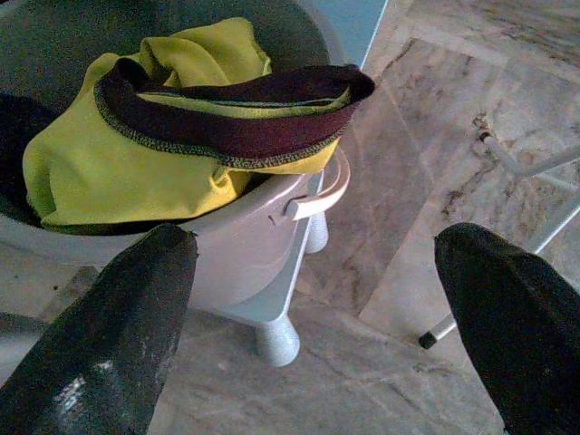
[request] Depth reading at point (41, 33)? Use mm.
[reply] Somewhere near 352 mm.
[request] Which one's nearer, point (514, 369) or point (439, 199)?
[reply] Point (514, 369) is in front.
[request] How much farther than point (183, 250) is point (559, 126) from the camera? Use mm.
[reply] About 935 mm further away.
